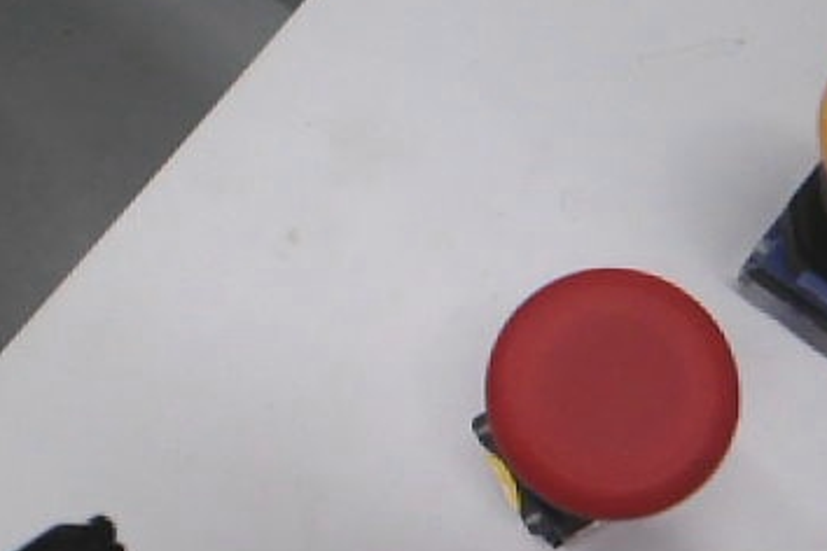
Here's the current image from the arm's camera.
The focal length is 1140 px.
the red button width across: 38 mm
the red button depth estimate: 173 mm
